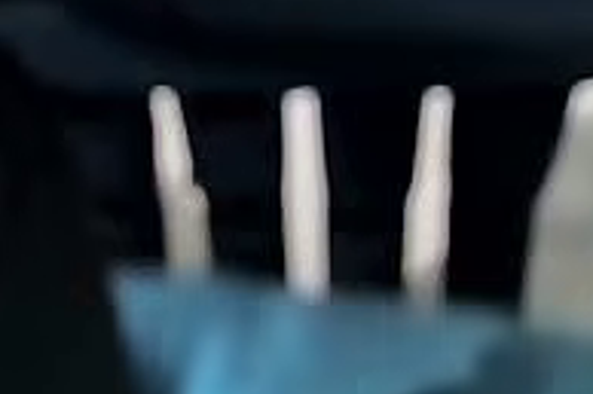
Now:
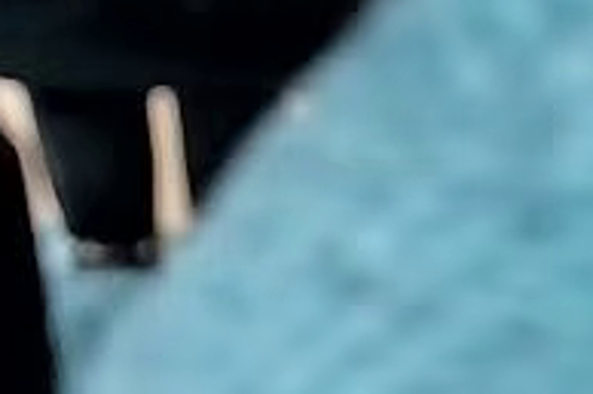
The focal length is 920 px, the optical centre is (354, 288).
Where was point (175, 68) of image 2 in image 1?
on the gripper
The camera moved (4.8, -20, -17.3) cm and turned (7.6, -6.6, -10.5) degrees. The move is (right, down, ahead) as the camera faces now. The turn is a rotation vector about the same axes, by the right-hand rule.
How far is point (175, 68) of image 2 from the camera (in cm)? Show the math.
Match in image 1: it moves with the camera, so can't triangulate
Depth by eye ≈ 6.7 cm
